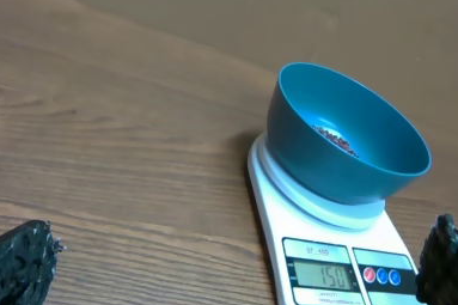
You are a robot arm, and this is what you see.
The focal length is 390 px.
* **left or right from the gripper to the white scale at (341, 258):** Right.
* **forward end effector travel left to the white scale:** 0.168 m.
* **fingertips to the blue bowl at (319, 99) along approach axis:** 0.341 m.
* **the blue bowl L/R of the fingertips:** Right.
* **Image up/down needed from the tool axis for the white scale:** Down.
